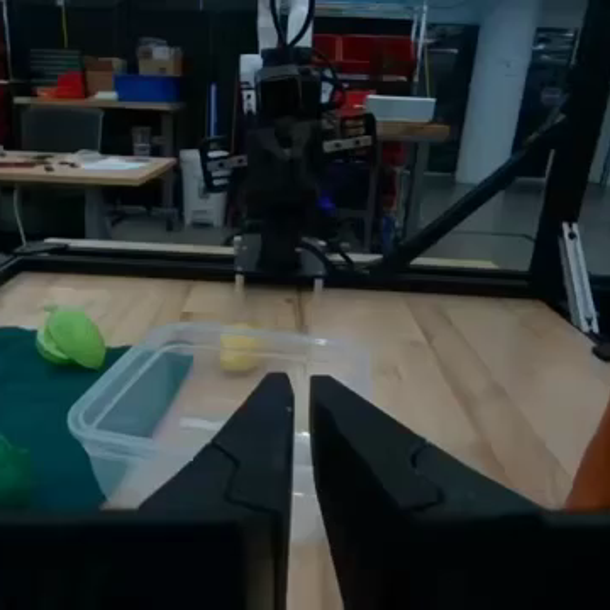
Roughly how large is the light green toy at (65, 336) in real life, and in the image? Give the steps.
True span ≈ 6.1 cm
Edge pixels: (37, 332), (104, 342)
Span in the image = √((104 - 37)² + (342 - 332)²) = 68 px
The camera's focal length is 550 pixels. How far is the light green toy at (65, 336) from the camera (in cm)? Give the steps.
Distance from the camera = focal length · true span / span in the image = 550 · 6.1 / 68 = 49.3 cm
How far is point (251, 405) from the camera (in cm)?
9.0
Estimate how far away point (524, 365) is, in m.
0.56
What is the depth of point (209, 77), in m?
4.53
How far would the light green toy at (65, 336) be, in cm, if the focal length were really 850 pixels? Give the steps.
Distance from the camera = focal length · true span / span in the image = 850 · 6.1 / 68 = 76.2 cm
